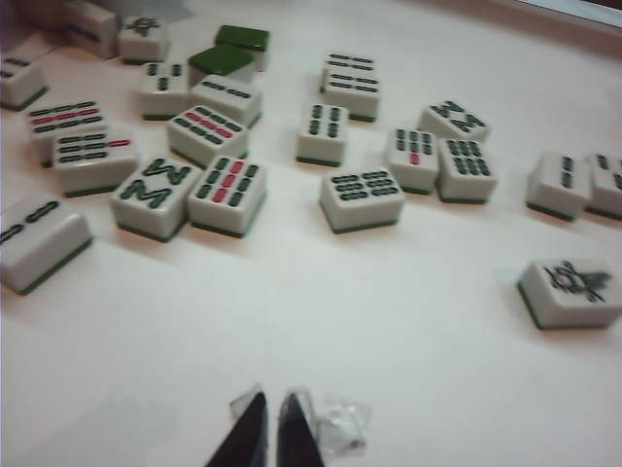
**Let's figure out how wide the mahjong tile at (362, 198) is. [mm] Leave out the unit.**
49

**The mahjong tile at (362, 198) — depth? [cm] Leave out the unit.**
25.5

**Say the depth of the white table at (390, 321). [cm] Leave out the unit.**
22.5

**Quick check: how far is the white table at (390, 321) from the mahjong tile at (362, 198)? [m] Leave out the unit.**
0.072

